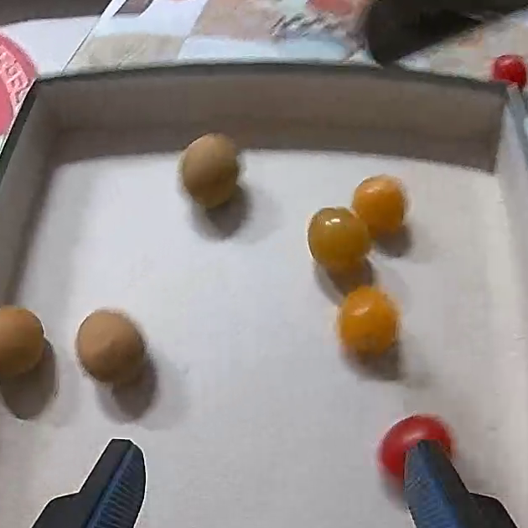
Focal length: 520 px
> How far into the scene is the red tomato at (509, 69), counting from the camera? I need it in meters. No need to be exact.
About 0.21 meters
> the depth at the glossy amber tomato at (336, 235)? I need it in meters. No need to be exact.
About 0.17 meters
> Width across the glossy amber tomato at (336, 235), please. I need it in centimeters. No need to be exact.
About 2 centimeters
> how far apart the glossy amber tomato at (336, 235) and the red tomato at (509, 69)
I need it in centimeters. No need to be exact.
About 14 centimeters
